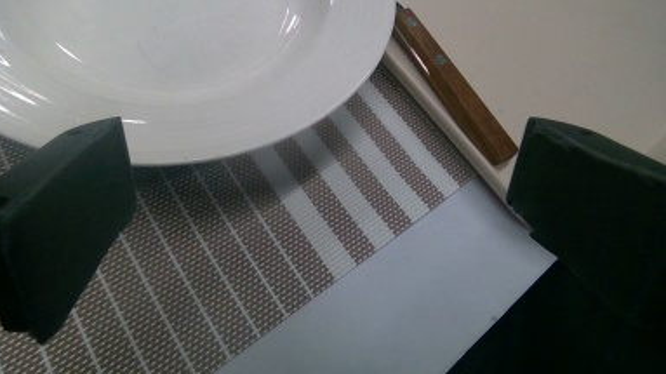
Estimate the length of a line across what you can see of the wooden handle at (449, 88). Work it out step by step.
True size ≈ 1.6 cm
Endpoints: (438, 97), (463, 78)
Size in the image = √((463 − 438)² + (97 − 78)²) = 31 px
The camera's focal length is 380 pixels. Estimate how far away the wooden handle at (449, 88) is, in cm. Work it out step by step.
Distance from the camera = focal length × true size / size in the image = 380 × 1.6 / 31 = 19.6 cm
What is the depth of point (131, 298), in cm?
13.9
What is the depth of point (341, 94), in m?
0.15
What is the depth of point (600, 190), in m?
0.07
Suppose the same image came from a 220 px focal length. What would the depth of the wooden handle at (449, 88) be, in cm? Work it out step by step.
Distance from the camera = focal length × true size / size in the image = 220 × 1.6 / 31 = 11.4 cm
